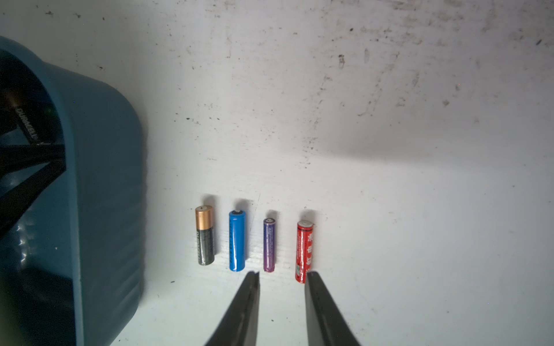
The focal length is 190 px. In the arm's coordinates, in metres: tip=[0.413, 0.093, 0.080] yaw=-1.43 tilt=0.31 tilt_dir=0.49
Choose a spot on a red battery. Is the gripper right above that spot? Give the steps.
Red battery: pixel (304, 236)
Where the gripper would land: (287, 221)
Offset right in the image ≈ 0.014 m
Offset up in the image ≈ -0.006 m
Image right, in the arm's axes = (cos(yaw), sin(yaw)) = (cos(-1.43), sin(-1.43)) = (0.140, -0.990)
Image up, in the arm's axes = (-sin(yaw), cos(yaw)) = (0.990, 0.140)
Move = offset right × image right + offset up × image up = 0.014 × (0.140, -0.990) + (-0.006) × (0.990, 0.140) = (-0.004, -0.015) m
Goal = tip + move = (0.413, 0.093) + (-0.004, -0.015) = (0.409, 0.078) m
Length of the move = √((-0.004)² + (-0.015)²) = 0.016 m
Lined up (within 0.02 m)? 0.016 < 0.02, so yes
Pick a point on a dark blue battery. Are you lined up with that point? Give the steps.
Dark blue battery: pixel (237, 215)
Where the gripper would land: (287, 221)
Offset right in the image ≈ -0.040 m
Offset up in the image ≈ 0.007 m
Image right, in the arm's axes = (cos(yaw), sin(yaw)) = (cos(-1.43), sin(-1.43)) = (0.140, -0.990)
Image up, in the arm's axes = (-sin(yaw), cos(yaw)) = (0.990, 0.140)
Move = offset right × image right + offset up × image up = -0.040 × (0.140, -0.990) + 0.007 × (0.990, 0.140) = (0.001, 0.041) m
Goal = tip + move = (0.413, 0.093) + (0.001, 0.041) = (0.414, 0.134) m
Length of the move = √(0.001² + 0.041²) = 0.041 m
Lined up (within 0.02 m)? 0.041 ≥ 0.02, so no
